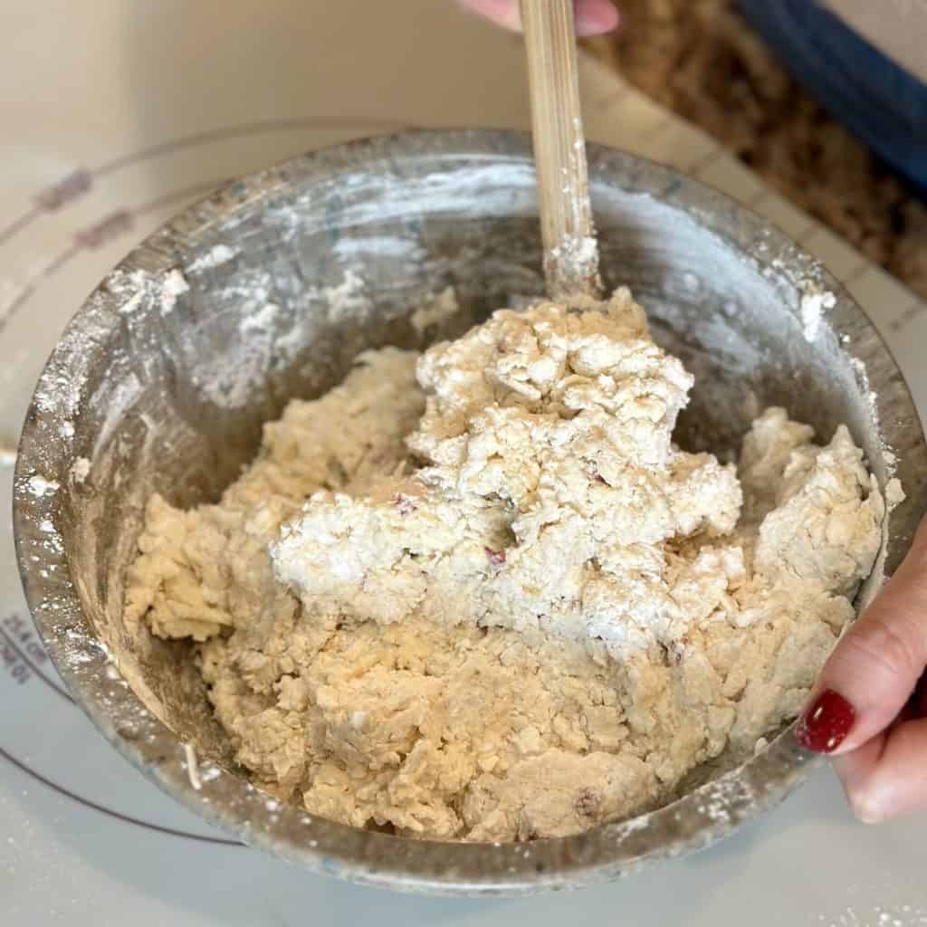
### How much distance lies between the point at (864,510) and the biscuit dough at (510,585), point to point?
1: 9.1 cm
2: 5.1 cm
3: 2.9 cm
1

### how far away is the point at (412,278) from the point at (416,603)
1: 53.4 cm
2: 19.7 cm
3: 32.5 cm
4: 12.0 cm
4

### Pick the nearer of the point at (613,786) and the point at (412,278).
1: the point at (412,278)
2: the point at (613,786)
2

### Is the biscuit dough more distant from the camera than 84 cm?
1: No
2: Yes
1

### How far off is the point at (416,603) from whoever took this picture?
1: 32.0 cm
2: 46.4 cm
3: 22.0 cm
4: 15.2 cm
2

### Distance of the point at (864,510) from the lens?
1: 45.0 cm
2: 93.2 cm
1

